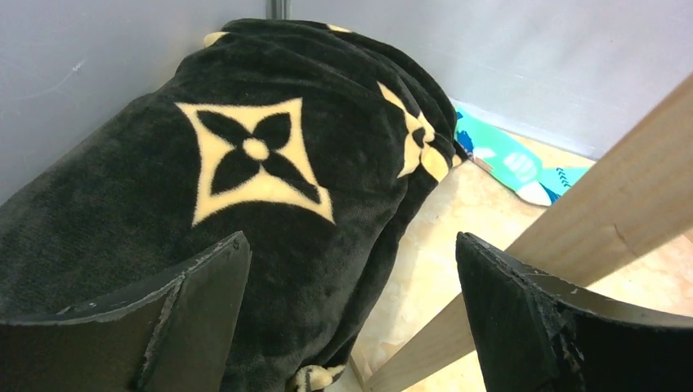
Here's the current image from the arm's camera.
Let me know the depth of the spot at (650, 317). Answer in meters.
0.064 m

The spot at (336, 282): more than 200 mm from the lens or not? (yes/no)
yes

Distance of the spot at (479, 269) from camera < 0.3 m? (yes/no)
yes

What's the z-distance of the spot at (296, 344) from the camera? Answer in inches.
9.6 in

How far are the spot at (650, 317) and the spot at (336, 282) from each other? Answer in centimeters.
24.1 cm

